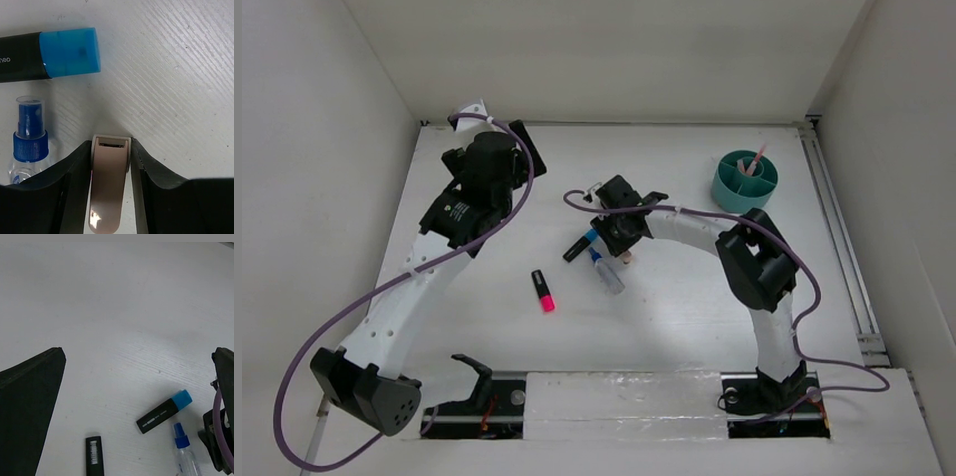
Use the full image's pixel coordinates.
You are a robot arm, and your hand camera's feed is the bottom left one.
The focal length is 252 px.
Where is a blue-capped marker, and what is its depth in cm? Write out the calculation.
Pixel: (164, 411)
Endpoints: (139, 428), (189, 394)
Size in the image = sqrt((189 - 139)^2 + (428 - 394)^2) = 60 px
True size ≈ 10.4 cm
Depth = focal length * true size / size in the image = 252 * 10.4 / 60 = 43.7 cm
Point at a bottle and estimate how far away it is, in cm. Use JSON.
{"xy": [184, 450], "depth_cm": 41.4}
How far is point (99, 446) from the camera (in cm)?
39.1
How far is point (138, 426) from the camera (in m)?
0.42
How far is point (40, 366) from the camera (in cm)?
11.8
